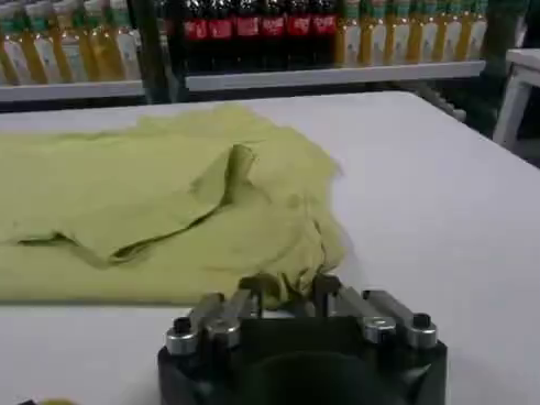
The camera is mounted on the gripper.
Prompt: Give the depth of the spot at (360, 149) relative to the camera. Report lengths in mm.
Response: It's about 365mm away.

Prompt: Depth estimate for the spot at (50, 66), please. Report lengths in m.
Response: 1.000m from the camera.

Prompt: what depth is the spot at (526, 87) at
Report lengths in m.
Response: Around 0.922m.

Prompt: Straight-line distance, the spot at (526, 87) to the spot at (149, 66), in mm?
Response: The distance is about 977mm.

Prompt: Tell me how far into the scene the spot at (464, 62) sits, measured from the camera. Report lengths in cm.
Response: Around 103.9cm.

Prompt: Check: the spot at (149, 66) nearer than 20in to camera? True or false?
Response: False.

